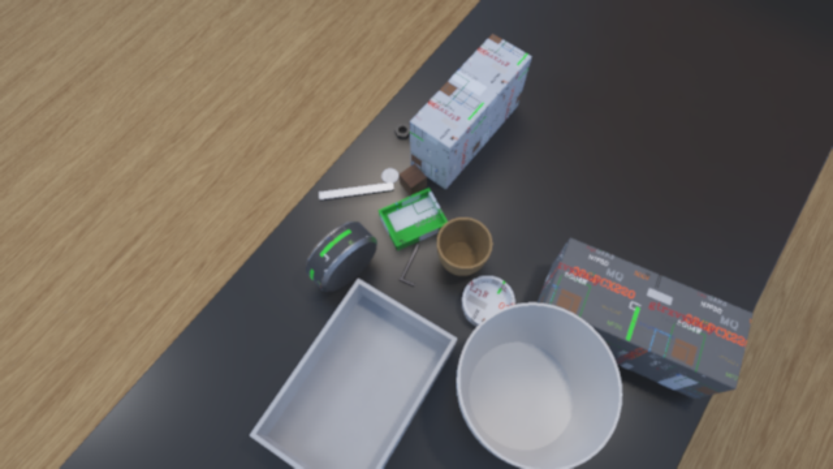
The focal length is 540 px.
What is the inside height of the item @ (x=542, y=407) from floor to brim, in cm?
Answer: 10
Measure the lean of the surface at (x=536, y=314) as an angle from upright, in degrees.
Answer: 6
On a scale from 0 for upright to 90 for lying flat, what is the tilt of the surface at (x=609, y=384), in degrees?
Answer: 4
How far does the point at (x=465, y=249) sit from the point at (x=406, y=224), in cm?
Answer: 8
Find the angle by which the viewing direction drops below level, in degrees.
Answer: 67
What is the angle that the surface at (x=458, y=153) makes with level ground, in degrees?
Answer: 90
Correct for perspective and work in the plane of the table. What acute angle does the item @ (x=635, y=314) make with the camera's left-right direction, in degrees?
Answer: 25
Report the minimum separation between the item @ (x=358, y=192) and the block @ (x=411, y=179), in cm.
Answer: 1
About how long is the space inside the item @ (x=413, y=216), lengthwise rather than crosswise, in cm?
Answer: 7
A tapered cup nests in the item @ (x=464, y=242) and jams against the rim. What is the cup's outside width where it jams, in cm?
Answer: 6
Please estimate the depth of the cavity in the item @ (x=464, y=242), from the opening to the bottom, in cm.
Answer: 5
